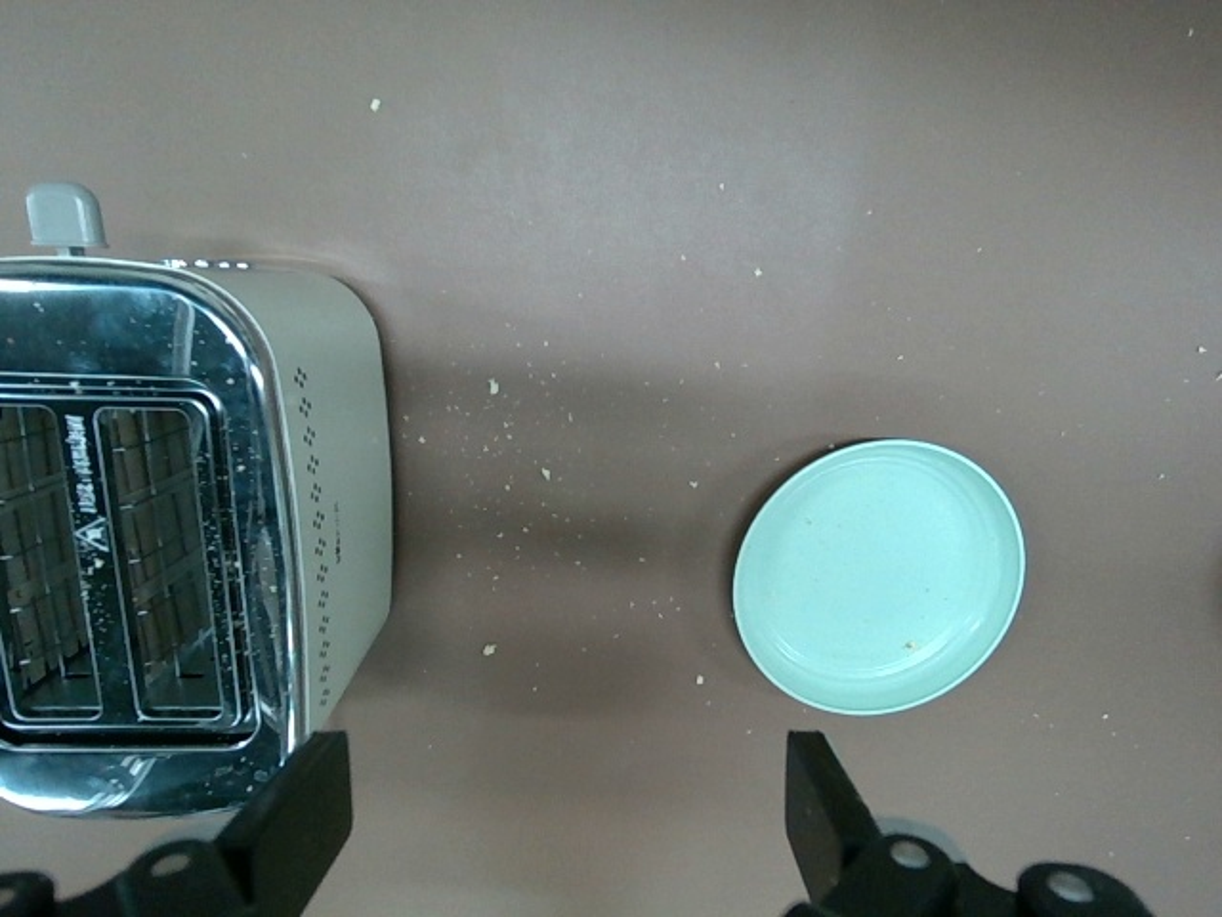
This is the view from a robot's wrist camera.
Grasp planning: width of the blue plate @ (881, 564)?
around 19.9 cm
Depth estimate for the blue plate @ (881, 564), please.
around 51.1 cm
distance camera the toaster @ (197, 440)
around 29.0 cm
